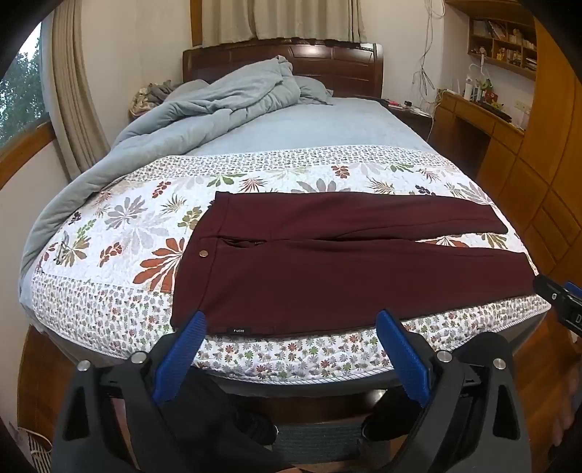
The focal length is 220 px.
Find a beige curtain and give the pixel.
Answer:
[75, 91]

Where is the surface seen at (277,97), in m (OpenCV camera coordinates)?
(-0.076, -0.895, 1.112)

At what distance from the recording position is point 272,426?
0.492 metres

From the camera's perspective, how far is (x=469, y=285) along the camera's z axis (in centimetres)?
33.5

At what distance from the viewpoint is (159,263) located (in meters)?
0.404

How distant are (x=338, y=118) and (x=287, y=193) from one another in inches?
32.90

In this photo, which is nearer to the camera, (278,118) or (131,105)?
(278,118)

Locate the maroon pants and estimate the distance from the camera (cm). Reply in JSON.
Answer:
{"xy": [327, 262], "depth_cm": 39.4}

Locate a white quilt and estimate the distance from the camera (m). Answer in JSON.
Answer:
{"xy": [120, 225], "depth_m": 0.490}

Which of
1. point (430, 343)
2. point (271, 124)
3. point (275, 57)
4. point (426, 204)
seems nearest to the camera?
point (430, 343)

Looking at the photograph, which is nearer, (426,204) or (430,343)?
(430,343)

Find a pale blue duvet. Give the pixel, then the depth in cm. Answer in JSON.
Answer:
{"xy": [204, 109], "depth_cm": 93.4}

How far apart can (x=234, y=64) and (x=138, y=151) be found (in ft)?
4.510

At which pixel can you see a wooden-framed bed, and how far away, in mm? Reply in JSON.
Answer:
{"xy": [336, 67], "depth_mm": 1393}

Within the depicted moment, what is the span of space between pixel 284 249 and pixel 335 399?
541 mm

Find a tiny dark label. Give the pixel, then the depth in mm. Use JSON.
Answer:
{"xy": [238, 330], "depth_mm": 308}

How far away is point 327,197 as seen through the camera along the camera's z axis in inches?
20.48

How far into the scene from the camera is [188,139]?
81.8cm

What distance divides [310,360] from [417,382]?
0.262 metres

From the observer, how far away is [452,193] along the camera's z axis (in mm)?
548

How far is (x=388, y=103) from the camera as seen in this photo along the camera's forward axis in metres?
1.538

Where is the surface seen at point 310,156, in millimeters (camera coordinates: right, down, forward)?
(73, -320, 743)

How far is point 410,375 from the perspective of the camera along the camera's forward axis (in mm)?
72
